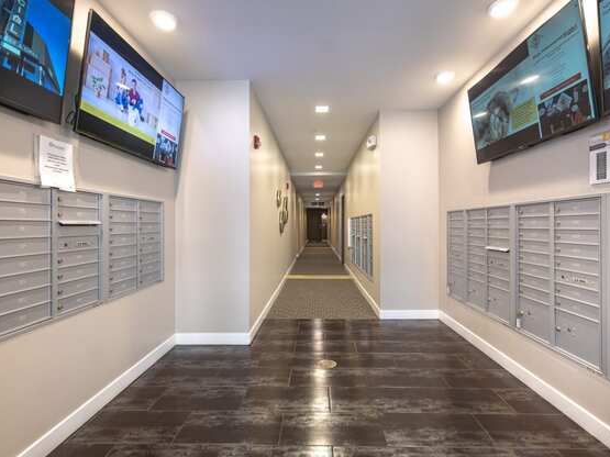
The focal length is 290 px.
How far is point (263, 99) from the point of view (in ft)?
11.7

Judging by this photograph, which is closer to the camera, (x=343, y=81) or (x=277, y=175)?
(x=343, y=81)

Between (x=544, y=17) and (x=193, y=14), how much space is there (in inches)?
98.4

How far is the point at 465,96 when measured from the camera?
10.0ft

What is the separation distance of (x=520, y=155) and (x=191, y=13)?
2.74m

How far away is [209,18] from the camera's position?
2183 millimetres

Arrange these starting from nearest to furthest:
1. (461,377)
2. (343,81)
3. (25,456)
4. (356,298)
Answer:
(25,456)
(461,377)
(343,81)
(356,298)

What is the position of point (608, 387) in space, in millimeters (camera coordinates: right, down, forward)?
(1749, 915, 1583)

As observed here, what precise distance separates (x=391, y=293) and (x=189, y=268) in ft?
8.18

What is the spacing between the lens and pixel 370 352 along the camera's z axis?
2.85 m

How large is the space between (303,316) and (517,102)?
3.28 m

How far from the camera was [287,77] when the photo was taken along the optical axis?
300cm

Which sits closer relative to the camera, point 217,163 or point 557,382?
point 557,382

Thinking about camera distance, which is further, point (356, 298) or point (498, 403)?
point (356, 298)

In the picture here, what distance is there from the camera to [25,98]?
1.49 m

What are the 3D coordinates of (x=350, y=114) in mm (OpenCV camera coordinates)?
(630, -1559, 3974)

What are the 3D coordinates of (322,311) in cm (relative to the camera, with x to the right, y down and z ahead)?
(27, 121, 423)

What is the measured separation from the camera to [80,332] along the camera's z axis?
1.95 metres

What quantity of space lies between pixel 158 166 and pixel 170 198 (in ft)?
1.20

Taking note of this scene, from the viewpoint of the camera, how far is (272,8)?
2.06m

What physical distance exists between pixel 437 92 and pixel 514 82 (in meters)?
1.28

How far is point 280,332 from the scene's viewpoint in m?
3.43

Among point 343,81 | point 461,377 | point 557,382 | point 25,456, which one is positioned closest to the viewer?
point 25,456
